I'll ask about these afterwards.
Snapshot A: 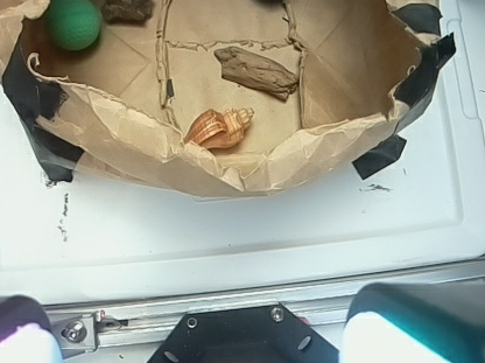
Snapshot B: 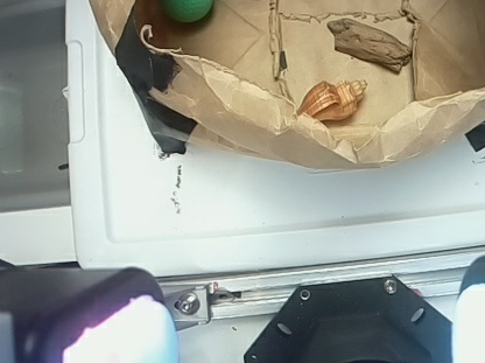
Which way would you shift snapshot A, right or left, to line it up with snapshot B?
Right
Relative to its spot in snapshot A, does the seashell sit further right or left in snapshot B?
Right
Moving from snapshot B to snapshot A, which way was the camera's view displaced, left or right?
Right
